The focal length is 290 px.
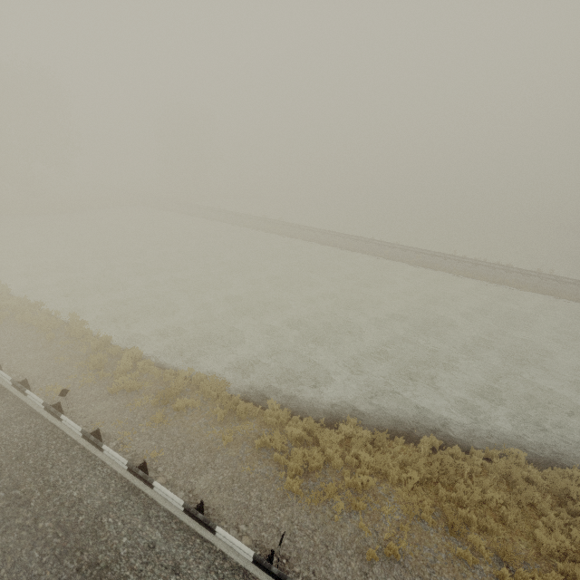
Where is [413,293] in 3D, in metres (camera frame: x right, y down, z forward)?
(10.43, 0.27, 24.45)

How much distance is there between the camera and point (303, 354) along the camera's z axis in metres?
15.2

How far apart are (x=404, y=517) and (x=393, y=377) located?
671cm

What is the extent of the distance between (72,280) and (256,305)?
13.6 meters

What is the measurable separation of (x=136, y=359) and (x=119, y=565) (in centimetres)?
791

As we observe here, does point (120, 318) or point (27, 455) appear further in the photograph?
point (120, 318)

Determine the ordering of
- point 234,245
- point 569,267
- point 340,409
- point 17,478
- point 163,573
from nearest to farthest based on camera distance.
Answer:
point 163,573, point 17,478, point 340,409, point 234,245, point 569,267

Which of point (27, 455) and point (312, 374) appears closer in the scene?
point (27, 455)

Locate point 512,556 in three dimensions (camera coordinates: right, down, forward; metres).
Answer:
(5.55, 6.65, 7.23)

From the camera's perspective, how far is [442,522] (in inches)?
317

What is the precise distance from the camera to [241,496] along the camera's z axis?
8.17 m

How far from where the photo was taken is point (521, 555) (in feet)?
24.7

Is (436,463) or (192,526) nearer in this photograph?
(192,526)

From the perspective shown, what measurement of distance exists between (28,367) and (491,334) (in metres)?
24.9

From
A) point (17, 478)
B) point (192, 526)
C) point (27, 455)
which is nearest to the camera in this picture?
point (192, 526)

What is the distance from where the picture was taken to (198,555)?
674 cm

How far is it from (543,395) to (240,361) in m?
14.6

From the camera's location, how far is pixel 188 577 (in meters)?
6.36

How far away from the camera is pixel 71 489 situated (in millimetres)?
7742

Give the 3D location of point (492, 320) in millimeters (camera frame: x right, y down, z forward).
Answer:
(14558, 2182, 20844)
